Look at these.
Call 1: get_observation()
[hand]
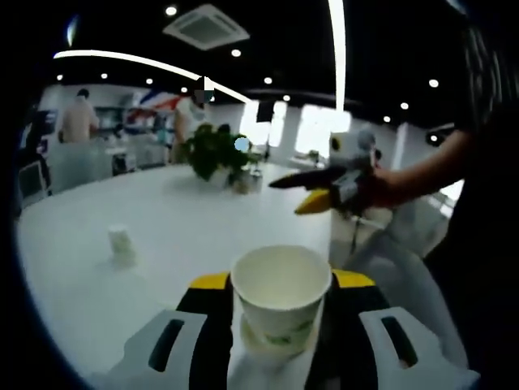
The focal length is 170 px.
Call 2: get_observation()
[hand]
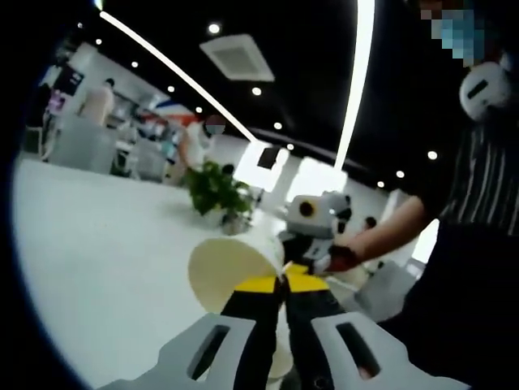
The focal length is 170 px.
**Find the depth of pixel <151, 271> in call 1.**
The camera sees pixel <151, 271> in call 1 at a depth of 9.8 in.

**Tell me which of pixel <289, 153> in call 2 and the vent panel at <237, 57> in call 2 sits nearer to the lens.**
Between pixel <289, 153> in call 2 and the vent panel at <237, 57> in call 2, the one that comes first in depth is the vent panel at <237, 57> in call 2.

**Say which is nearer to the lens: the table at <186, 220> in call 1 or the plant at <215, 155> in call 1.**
Of the plant at <215, 155> in call 1 and the table at <186, 220> in call 1, the one nearer the lens is the table.

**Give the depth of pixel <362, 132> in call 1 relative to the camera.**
Pixel <362, 132> in call 1 lies at roughly 9.5 in from the camera.

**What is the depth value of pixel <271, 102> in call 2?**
The distance from the camera to pixel <271, 102> in call 2 is 137.6 in.

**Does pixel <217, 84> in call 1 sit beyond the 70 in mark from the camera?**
Yes.

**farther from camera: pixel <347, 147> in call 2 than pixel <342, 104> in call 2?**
Yes.

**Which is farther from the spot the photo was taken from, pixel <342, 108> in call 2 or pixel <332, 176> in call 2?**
Of pixel <342, 108> in call 2 and pixel <332, 176> in call 2, the one sitting further away is pixel <332, 176> in call 2.

